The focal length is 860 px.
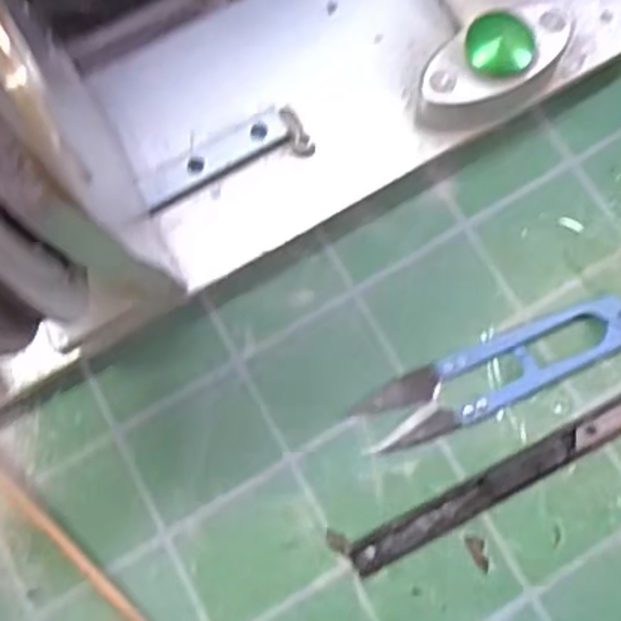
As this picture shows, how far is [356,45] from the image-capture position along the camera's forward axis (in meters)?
0.309

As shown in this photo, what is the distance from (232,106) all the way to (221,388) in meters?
0.101

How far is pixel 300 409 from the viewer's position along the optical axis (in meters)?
0.310

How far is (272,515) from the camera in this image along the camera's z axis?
0.994 feet

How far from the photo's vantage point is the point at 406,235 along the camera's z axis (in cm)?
31.8

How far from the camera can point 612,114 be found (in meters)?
0.317

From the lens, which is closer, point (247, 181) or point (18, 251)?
point (18, 251)

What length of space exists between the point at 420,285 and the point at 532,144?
7.0cm

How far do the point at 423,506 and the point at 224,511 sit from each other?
2.63 inches

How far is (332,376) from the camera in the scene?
310 mm

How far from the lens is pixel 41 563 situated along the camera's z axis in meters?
0.308

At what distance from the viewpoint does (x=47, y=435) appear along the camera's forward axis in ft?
1.035

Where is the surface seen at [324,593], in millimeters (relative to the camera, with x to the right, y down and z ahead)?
(5, 91, 299)

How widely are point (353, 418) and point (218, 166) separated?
100 mm

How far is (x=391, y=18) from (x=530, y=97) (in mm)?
60

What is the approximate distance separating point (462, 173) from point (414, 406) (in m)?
0.088

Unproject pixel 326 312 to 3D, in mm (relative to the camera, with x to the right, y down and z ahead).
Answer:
(6, 0, 314)

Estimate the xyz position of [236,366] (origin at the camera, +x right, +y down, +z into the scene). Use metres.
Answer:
(-0.026, 0.019, 0.313)

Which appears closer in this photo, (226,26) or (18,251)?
(18,251)

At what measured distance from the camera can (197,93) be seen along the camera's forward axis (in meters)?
0.307
